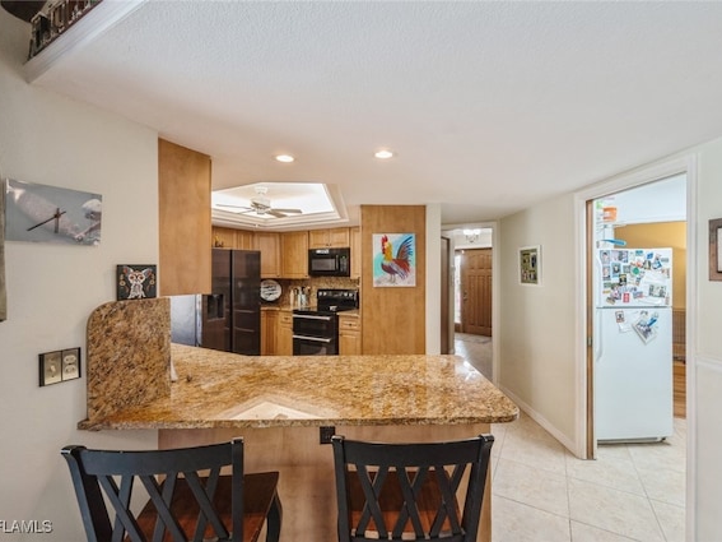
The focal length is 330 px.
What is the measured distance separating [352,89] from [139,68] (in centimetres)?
66

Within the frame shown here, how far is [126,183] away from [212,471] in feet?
3.75

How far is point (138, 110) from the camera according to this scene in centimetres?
129

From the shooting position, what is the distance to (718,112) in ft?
4.17

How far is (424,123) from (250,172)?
48.8 inches

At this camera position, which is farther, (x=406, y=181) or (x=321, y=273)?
(x=321, y=273)

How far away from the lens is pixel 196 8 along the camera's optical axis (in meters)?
0.79

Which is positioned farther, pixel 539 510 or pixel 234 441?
pixel 539 510

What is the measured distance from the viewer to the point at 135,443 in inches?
54.6

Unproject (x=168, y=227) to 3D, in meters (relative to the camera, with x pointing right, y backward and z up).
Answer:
(-0.90, -1.56, 0.20)

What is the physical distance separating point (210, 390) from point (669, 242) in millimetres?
5578

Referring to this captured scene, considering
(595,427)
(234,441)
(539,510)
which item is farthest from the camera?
(595,427)

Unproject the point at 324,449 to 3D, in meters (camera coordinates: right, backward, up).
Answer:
(-0.16, -1.47, -0.80)

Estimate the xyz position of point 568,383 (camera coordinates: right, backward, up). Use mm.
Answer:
(1745, -2664, -939)

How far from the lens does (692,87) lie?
3.54 ft

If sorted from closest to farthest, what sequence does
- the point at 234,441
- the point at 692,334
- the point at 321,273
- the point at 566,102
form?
1. the point at 234,441
2. the point at 566,102
3. the point at 692,334
4. the point at 321,273

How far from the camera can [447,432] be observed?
4.86 feet

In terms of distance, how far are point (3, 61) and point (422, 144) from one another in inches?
60.3

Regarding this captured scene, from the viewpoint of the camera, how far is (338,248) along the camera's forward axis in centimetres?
479

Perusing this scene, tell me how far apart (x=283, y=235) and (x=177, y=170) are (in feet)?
12.4

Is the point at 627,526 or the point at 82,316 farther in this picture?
the point at 627,526

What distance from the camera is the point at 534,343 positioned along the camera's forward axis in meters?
3.22

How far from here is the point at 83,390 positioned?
122cm
